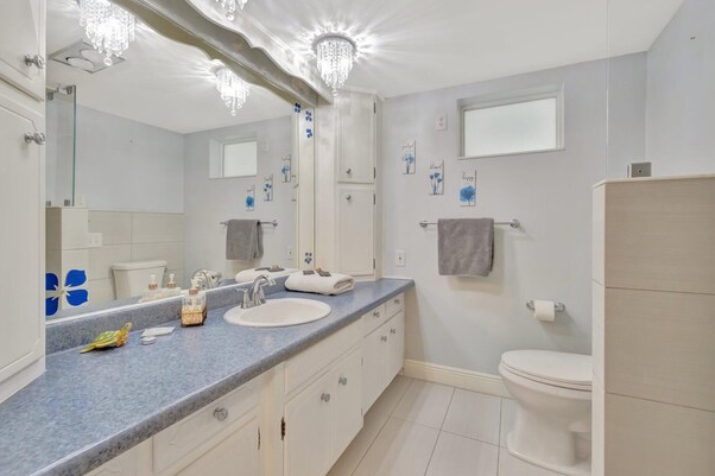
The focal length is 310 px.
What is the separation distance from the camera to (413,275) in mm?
2380

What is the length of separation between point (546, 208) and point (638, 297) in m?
1.22

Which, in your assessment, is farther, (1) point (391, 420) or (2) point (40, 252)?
(1) point (391, 420)

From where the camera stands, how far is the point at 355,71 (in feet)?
6.76

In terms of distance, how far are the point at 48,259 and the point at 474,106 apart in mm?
2457

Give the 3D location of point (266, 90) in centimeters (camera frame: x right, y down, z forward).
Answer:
(-53, -87, 187)

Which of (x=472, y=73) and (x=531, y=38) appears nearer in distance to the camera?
(x=531, y=38)

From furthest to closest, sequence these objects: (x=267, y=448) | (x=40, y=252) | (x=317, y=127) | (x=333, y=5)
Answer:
1. (x=317, y=127)
2. (x=333, y=5)
3. (x=267, y=448)
4. (x=40, y=252)

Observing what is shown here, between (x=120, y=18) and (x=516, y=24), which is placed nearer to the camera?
(x=120, y=18)

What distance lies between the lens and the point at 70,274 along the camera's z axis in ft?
3.58

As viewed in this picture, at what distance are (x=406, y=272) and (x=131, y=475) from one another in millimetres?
1957

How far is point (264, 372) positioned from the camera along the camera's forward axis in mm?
956

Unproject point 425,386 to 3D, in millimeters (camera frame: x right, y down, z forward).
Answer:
(509, 1093, 2284)

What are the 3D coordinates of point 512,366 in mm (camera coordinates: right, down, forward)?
(817, 673, 1612)

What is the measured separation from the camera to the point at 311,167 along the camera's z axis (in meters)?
2.24

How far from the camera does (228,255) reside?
5.45 ft

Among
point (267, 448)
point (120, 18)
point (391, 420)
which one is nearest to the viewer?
point (267, 448)

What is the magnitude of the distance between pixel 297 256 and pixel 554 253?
5.50ft

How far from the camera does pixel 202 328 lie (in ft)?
4.06

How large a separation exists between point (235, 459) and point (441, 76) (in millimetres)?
2305

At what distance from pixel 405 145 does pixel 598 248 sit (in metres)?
1.63

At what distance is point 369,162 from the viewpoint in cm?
233

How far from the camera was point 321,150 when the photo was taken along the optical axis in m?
2.26
